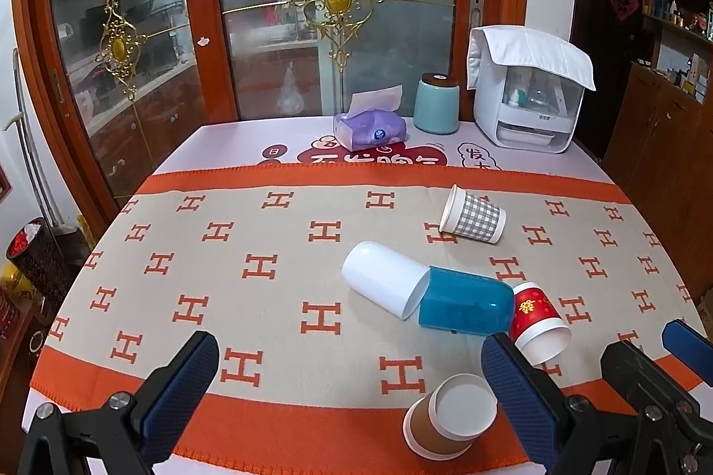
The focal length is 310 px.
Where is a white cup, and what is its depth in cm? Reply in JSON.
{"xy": [380, 278], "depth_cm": 33.8}
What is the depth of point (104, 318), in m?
0.346
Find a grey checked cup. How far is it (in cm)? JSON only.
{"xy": [473, 215], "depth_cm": 40.3}
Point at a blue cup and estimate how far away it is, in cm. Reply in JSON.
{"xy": [464, 301], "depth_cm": 30.4}
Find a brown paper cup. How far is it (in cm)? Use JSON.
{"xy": [449, 415], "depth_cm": 20.1}
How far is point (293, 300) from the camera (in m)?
0.377
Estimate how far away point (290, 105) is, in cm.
80.9
